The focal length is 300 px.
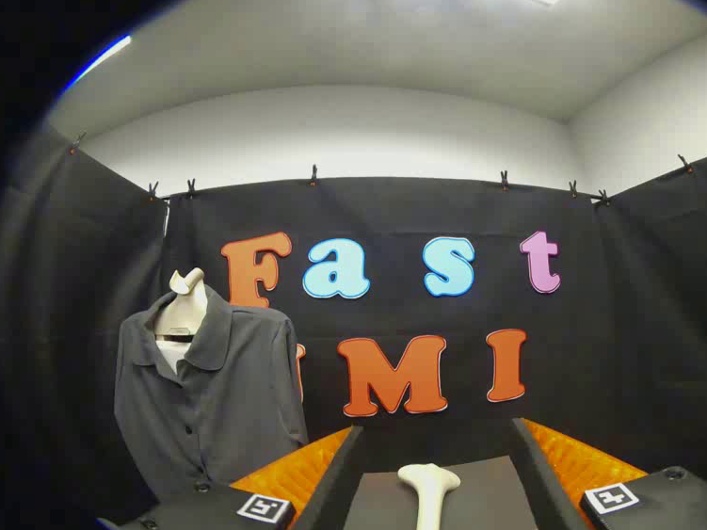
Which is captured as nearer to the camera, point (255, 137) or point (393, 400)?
point (393, 400)

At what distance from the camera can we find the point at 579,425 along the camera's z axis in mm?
826

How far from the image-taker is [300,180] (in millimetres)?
1222

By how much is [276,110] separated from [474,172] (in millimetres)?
1145

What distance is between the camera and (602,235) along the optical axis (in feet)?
3.44

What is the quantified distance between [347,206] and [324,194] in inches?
4.68

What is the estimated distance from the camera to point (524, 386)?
0.93m

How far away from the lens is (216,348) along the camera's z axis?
0.47 m

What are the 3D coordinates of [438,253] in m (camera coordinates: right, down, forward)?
(0.311, -0.050, 1.093)

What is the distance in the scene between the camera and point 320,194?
1.20 metres

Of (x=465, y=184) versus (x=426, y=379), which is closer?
(x=426, y=379)

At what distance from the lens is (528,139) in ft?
4.76

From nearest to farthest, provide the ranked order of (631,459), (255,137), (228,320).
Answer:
1. (228,320)
2. (631,459)
3. (255,137)

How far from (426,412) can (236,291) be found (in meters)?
0.86

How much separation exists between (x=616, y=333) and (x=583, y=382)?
1.002 ft

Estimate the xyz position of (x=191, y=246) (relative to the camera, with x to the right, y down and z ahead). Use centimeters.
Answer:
(-70.0, -10.9, 114.7)

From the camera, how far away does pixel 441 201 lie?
116.0 centimetres

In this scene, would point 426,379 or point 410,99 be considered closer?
point 426,379

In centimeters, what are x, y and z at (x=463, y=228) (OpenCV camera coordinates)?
(41.9, -17.1, 111.7)

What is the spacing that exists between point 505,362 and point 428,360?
29.5 centimetres

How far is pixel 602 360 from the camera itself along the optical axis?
89.6cm

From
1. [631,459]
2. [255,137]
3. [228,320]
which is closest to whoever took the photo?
[228,320]

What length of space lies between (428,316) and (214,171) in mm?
1255
